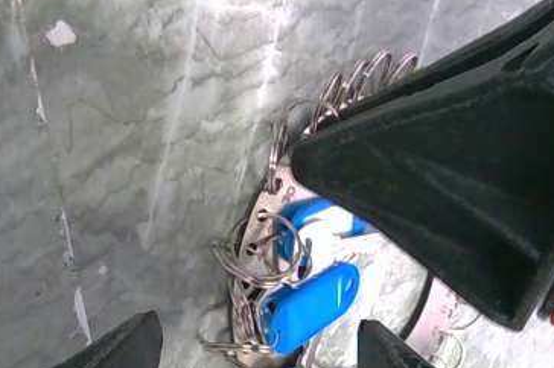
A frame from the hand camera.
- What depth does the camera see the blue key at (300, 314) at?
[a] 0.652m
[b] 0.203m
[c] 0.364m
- b
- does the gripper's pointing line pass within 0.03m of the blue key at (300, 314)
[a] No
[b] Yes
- a
